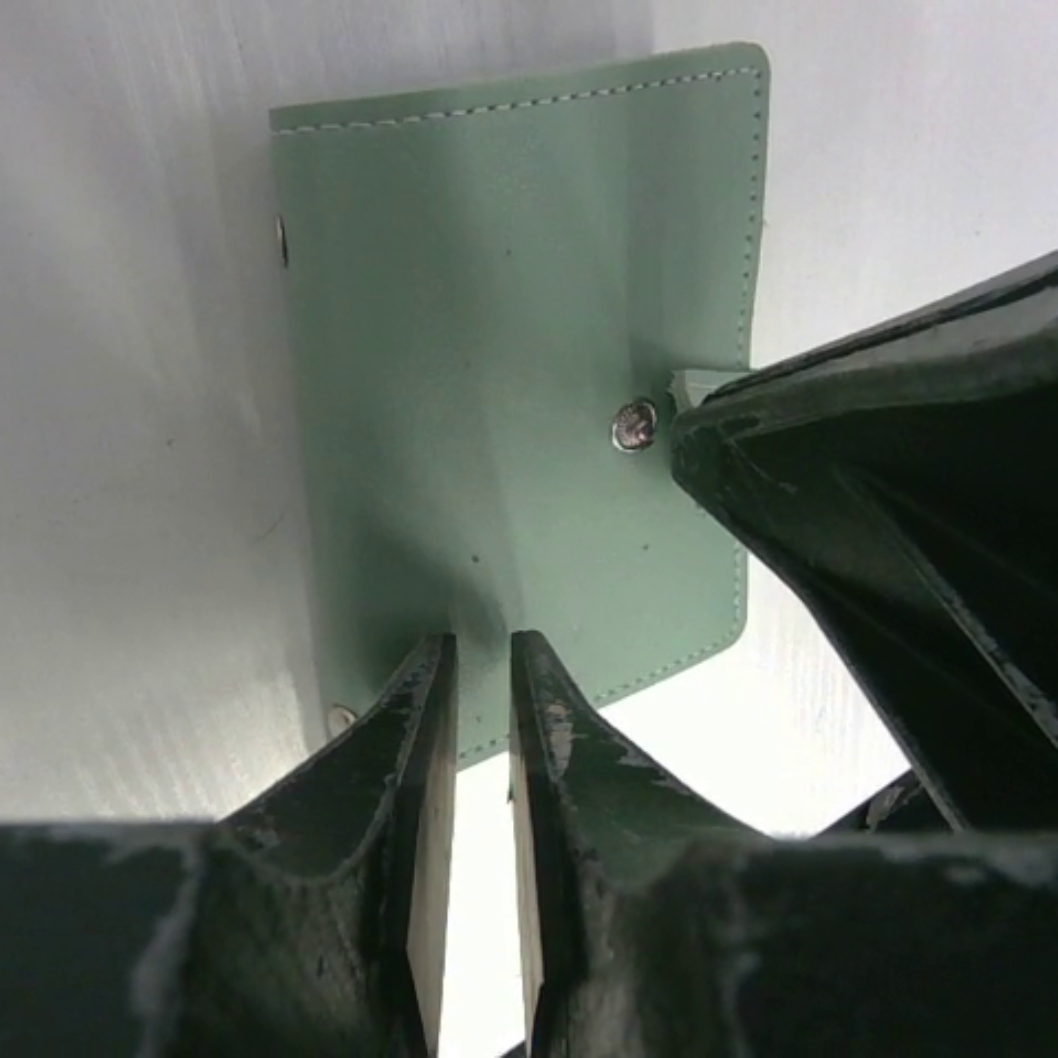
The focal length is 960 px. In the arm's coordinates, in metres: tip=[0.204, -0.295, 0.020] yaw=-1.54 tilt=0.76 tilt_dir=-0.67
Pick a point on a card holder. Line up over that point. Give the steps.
Card holder: pixel (514, 378)
Going straight down, the gripper lands at: (437, 618)
Offset right in the picture ≈ 0.006 m
Offset up in the picture ≈ 0.043 m
Picture right, in the arm's axes = (cos(yaw), sin(yaw)) = (cos(-1.54), sin(-1.54)) = (0.031, -1.000)
Picture up, in the arm's axes = (-sin(yaw), cos(yaw)) = (1.000, 0.031)
Move = offset right × picture right + offset up × picture up = 0.006 × (0.031, -1.000) + 0.043 × (1.000, 0.031) = (0.043, -0.005) m
Goal = tip + move = (0.204, -0.295) + (0.043, -0.005) = (0.247, -0.300) m
Distance to move = √(0.043² + (-0.005)²) = 0.043 m
Lined up to begin with (within 0.02 m)? 0.043 ≥ 0.02, so no
